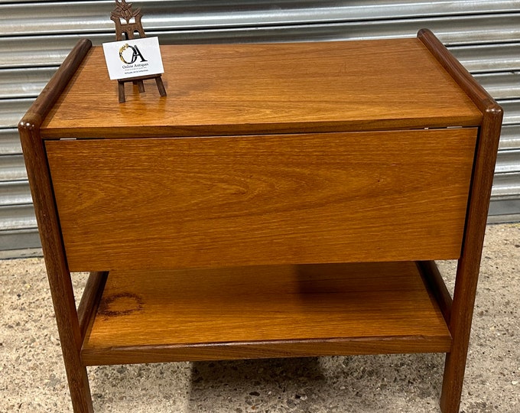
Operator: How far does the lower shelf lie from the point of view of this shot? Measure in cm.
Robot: 164
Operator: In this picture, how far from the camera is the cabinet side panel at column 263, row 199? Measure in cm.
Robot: 146
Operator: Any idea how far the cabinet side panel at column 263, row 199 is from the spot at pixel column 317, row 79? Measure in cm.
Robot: 23
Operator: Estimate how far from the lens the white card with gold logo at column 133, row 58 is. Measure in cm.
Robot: 148
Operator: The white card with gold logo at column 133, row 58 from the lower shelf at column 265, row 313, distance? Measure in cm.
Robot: 47
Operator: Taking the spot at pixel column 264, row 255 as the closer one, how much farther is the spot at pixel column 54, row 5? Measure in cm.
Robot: 41
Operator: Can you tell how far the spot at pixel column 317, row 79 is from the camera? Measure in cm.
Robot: 157
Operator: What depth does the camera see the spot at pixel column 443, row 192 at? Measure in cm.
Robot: 147
